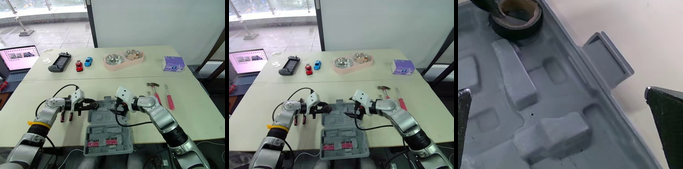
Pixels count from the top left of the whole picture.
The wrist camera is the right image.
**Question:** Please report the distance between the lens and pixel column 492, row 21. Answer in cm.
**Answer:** about 19.6 centimetres

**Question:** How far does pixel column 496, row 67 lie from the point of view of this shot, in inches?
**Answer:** about 7.5 inches

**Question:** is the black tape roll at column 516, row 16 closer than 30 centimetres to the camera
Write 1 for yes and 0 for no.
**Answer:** 1

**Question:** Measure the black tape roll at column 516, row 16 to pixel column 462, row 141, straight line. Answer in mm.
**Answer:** about 146 millimetres

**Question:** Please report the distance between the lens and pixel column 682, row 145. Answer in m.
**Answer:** about 0.084 metres

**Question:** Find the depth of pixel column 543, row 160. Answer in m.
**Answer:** about 0.168 metres

